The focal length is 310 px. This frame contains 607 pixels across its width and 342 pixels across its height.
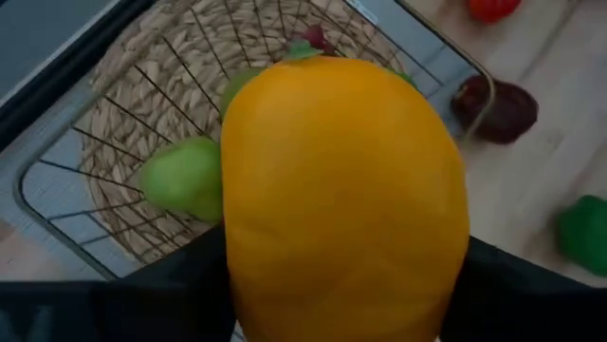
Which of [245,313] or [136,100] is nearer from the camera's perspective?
[245,313]

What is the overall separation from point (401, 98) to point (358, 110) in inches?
0.44

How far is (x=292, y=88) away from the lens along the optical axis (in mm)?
66

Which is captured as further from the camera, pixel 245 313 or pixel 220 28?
pixel 220 28

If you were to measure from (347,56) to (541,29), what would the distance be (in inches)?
10.94

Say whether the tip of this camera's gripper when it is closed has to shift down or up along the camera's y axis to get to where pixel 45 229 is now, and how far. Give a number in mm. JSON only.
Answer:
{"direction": "down", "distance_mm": 35}

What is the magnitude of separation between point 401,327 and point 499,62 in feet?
1.427

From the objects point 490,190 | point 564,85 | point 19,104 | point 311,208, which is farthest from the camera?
point 564,85

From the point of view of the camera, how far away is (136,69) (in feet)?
1.072

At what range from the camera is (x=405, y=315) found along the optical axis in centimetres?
7.1

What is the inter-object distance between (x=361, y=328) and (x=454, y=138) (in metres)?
0.355

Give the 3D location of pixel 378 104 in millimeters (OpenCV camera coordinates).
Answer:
(15, -15, 65)

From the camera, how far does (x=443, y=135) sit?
7.0cm

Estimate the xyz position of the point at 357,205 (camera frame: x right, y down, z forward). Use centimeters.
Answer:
(1.1, 0.7, 6.5)

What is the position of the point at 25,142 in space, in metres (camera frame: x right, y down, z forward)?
(-0.288, -0.032, 0.313)

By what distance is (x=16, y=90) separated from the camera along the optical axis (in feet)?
1.006

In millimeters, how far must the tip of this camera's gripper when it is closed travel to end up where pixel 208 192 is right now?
180

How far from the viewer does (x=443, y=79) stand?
1.253 ft

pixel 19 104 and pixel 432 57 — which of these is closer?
pixel 19 104

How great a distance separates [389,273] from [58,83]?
1.265ft

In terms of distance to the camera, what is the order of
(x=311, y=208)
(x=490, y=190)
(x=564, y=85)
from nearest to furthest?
(x=311, y=208) < (x=490, y=190) < (x=564, y=85)

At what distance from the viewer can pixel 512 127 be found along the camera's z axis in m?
0.324

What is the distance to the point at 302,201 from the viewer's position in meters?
0.065

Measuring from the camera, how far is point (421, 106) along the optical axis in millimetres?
69

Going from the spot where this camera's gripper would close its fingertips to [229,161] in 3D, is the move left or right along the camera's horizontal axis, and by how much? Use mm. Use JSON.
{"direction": "left", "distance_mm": 28}

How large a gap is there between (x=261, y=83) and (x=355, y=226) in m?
0.039

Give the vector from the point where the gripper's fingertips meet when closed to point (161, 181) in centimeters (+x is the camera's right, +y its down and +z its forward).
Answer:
(-12.8, -1.2, 14.2)
